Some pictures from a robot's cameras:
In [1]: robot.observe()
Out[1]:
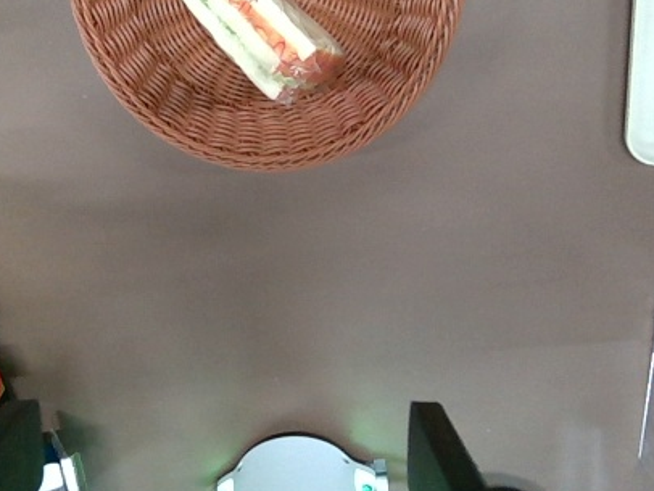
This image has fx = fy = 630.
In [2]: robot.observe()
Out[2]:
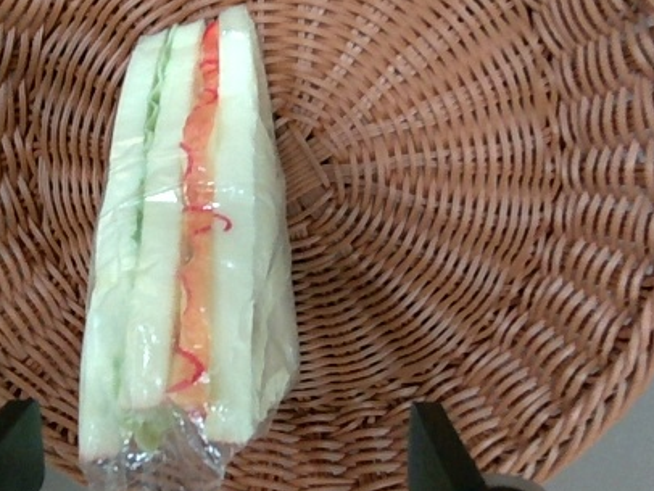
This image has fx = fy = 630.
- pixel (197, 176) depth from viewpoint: 18.6 cm.
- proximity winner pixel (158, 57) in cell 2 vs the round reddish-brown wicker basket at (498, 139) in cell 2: Pixel (158, 57) in cell 2.
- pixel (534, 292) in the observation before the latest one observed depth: 65.1 cm.
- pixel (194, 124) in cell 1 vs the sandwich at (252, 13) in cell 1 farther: Pixel (194, 124) in cell 1.
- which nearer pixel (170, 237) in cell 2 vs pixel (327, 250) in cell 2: Pixel (170, 237) in cell 2.
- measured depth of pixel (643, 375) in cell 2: 22.3 cm.
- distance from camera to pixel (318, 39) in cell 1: 42.8 cm.
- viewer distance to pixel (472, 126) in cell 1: 56.2 cm.
